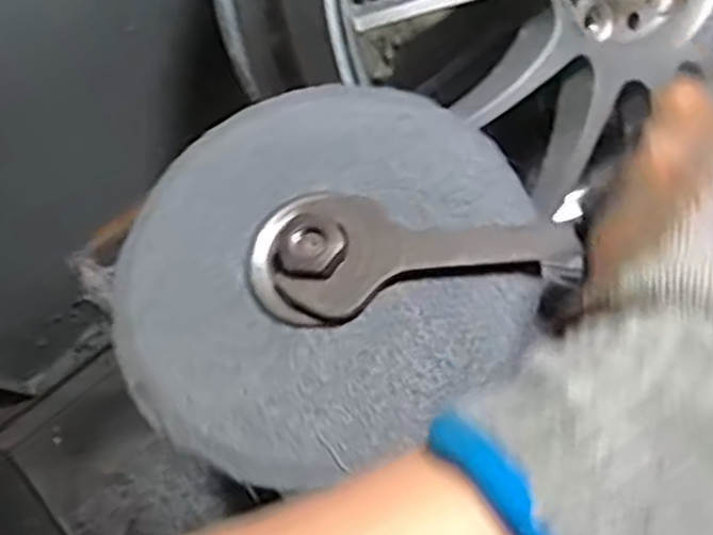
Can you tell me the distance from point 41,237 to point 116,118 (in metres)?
0.15

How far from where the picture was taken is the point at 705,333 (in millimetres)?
190

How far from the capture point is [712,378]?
7.37 inches

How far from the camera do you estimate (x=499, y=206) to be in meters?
0.28

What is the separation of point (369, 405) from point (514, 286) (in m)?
0.06

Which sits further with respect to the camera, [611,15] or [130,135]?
[130,135]

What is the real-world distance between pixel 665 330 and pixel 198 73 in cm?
76.5

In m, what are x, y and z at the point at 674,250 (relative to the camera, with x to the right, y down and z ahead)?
(0.078, -0.004, 0.197)

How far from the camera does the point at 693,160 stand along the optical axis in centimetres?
20.6

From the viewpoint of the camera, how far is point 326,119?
0.30 m

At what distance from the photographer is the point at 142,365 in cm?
27.9

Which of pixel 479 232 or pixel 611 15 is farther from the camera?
pixel 611 15

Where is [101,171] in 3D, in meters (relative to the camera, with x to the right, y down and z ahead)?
(-0.264, -0.100, 0.862)

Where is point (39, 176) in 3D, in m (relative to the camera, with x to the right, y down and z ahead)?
(-0.314, -0.091, 0.827)

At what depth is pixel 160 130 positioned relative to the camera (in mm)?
887

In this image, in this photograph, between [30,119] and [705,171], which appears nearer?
[705,171]

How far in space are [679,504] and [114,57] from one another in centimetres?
75.4

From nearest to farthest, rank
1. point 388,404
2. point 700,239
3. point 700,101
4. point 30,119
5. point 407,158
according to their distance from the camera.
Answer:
point 700,239 < point 700,101 < point 388,404 < point 407,158 < point 30,119

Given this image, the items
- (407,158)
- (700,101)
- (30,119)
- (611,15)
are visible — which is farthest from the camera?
(30,119)

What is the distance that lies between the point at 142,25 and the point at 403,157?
61.3cm

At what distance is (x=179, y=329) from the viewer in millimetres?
280

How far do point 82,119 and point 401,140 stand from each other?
604mm

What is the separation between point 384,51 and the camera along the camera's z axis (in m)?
0.71
